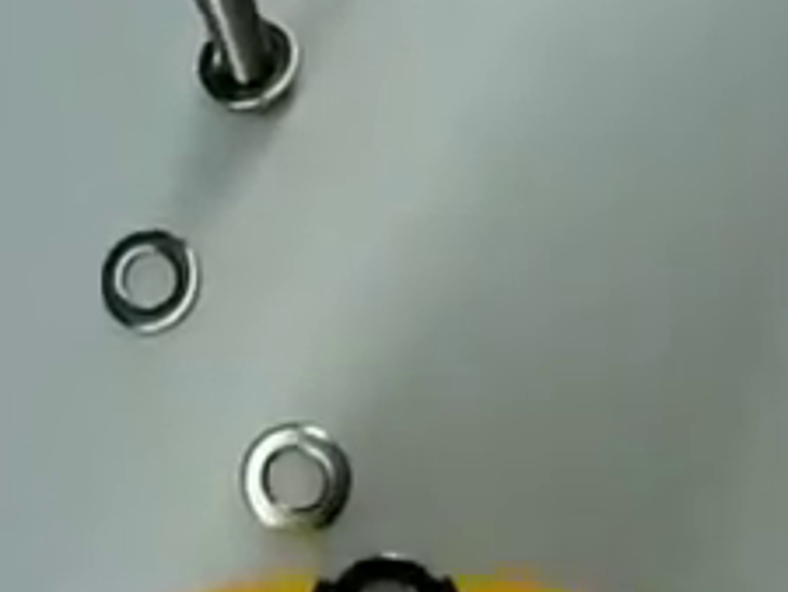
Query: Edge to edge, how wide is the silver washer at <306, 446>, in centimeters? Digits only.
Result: 1.9
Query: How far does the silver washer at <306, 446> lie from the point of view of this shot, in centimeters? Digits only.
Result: 13.1
